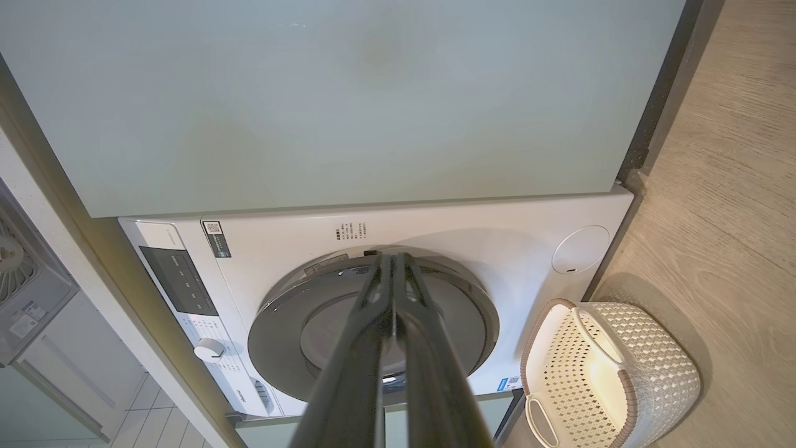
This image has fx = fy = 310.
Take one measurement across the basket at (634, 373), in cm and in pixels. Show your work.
Real span ≈ 31.6 cm
Edge pixels: (520, 373), (698, 373)
Span in the image = 698 − 520 = 178 px
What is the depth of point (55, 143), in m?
0.335
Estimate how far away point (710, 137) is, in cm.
39.7
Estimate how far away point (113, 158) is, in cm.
35.5
